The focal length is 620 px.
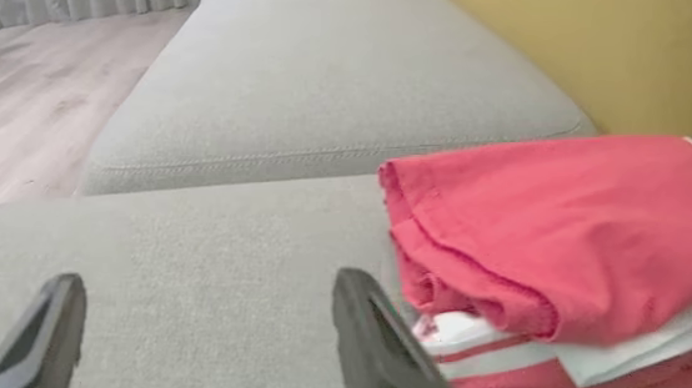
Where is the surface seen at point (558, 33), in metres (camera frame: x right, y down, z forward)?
(0.251, -0.194, 0.840)

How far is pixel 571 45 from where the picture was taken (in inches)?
31.56

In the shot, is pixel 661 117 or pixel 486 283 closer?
pixel 486 283

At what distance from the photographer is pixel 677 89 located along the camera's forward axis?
0.619m

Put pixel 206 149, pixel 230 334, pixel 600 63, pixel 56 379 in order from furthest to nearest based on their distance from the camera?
pixel 600 63 > pixel 206 149 > pixel 230 334 > pixel 56 379

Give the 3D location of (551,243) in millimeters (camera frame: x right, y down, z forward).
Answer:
(81, 21, 274)

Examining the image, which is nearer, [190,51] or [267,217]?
[267,217]

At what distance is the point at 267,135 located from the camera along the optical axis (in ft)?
2.121

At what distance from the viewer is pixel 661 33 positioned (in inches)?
24.86

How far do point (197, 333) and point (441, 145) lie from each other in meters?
0.401

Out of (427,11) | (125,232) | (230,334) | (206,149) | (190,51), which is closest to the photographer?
(230,334)

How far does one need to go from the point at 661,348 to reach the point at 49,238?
1.122 ft

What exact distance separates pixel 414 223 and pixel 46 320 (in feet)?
0.822

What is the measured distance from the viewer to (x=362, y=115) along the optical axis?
2.187ft

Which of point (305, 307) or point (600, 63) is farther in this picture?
point (600, 63)

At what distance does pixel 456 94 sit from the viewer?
69.8 cm

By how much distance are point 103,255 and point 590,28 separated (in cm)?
60.6

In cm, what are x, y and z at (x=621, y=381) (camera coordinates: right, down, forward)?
(10.1, 7.1, 25.1)

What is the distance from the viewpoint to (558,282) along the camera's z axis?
9.86 inches

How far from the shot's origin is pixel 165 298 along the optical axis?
31.6cm

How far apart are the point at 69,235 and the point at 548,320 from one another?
0.299m

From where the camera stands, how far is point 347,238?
376 millimetres

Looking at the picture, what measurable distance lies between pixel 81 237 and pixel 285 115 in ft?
1.078
